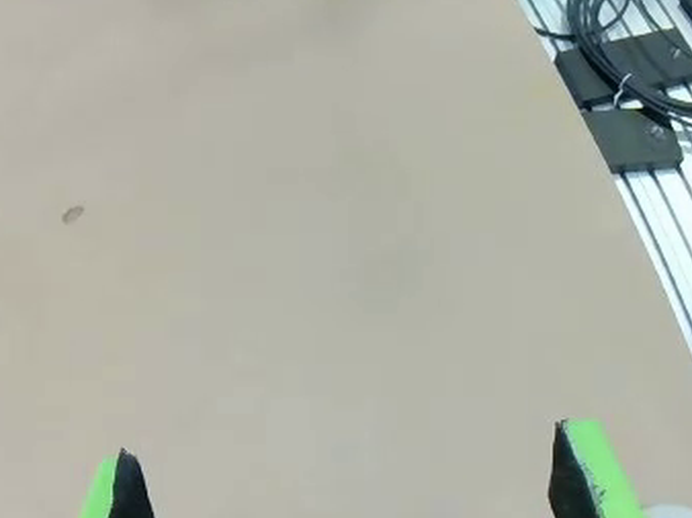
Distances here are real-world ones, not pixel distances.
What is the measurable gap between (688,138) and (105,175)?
537 millimetres

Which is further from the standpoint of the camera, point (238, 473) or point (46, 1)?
point (46, 1)

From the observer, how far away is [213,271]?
1.495 ft

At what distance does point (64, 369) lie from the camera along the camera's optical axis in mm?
430

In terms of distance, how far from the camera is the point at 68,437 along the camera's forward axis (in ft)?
1.359

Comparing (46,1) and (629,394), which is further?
(46,1)

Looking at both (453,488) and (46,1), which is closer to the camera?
(453,488)

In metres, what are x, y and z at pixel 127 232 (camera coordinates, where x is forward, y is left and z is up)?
(0.465, 0.141, 0.017)

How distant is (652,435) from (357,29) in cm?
34.7

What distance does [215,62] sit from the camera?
51.9 cm

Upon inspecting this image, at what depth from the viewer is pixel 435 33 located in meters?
0.530

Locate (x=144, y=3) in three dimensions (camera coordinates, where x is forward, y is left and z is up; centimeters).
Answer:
(54.4, 15.7, 20.1)

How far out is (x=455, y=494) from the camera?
407 millimetres

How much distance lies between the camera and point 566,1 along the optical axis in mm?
733

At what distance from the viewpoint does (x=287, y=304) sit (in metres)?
0.448

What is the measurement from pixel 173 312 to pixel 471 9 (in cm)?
31.7

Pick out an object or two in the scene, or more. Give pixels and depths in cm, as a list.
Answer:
- bare tan table (261, 256): 46.0 cm

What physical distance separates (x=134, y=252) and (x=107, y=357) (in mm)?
70
